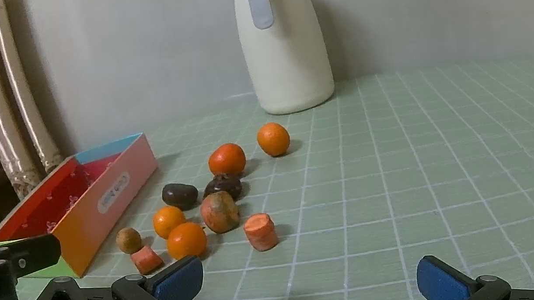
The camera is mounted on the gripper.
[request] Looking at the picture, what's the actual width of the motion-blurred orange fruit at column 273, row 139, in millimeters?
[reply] 39mm
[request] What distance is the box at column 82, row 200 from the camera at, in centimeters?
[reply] 28.1cm
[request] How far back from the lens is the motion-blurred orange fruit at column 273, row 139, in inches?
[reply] 14.0in
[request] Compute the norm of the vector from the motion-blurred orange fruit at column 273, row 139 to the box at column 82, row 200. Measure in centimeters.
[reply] 22.1cm
